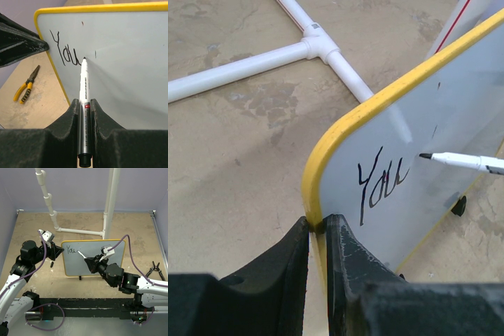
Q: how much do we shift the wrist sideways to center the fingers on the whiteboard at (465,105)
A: Right 9.4 cm.
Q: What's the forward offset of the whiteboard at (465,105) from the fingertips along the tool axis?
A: 8.7 cm.
